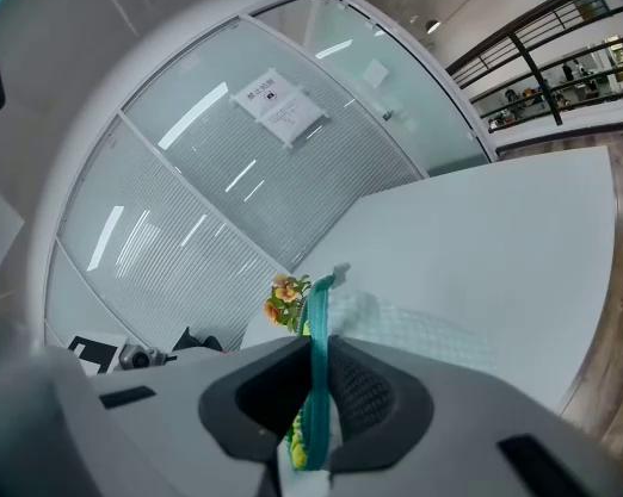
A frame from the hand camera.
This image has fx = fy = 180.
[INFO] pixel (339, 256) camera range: 628mm
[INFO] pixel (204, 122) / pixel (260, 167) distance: 460mm
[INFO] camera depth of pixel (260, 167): 937mm
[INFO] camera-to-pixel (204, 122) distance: 843mm
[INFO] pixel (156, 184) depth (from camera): 840mm
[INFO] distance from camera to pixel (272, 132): 903mm
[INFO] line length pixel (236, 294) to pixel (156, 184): 811mm
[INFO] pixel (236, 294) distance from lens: 987mm
